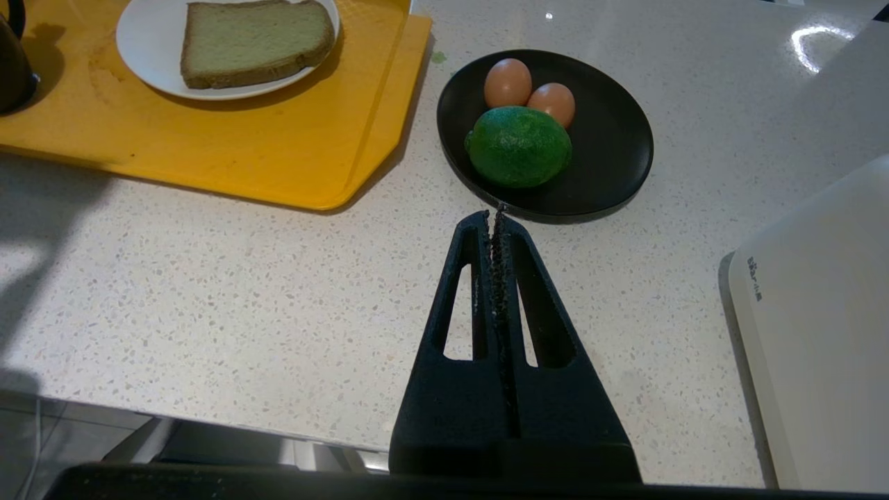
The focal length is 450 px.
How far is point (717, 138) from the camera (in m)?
0.450
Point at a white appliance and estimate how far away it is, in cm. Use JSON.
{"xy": [819, 319], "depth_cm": 26.9}
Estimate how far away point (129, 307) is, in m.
0.316
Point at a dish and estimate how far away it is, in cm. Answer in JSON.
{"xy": [617, 138], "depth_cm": 42.3}
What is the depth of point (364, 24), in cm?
47.7
